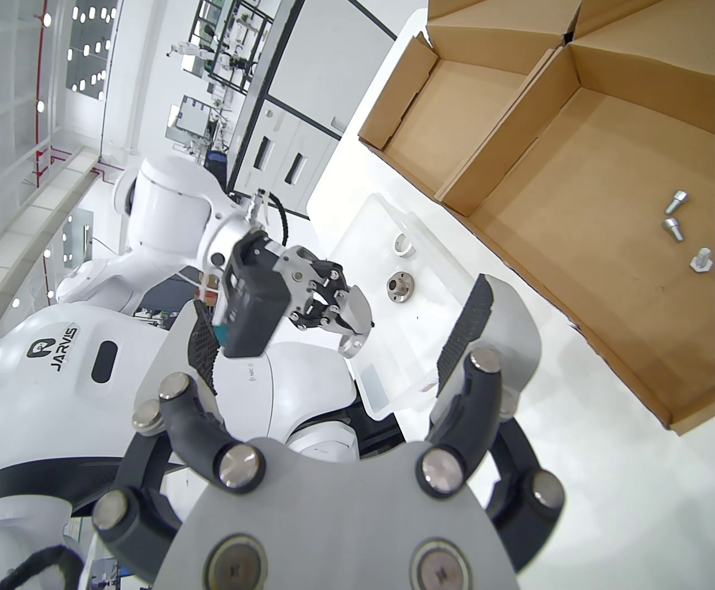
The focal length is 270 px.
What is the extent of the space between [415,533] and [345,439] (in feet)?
1.685

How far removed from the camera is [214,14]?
3.368m

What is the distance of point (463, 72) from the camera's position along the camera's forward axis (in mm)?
449

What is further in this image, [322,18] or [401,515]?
[322,18]

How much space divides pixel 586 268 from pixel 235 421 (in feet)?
1.757

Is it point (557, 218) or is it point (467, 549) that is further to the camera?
point (557, 218)

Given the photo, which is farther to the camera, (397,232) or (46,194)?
(46,194)

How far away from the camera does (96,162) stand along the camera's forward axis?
17.369 feet

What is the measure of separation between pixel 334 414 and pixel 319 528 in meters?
0.551

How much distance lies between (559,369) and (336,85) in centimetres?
101.9

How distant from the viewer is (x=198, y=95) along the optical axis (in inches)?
181.45

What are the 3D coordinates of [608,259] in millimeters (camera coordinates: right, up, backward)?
(269, 26, -246)

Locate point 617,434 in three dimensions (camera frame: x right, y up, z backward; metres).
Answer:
(0.253, -0.136, -0.216)

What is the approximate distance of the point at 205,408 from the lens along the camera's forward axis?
0.074 meters

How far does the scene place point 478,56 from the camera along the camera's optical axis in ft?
1.339

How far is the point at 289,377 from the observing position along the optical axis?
1.698ft

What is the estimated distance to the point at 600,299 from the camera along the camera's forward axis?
0.246 metres
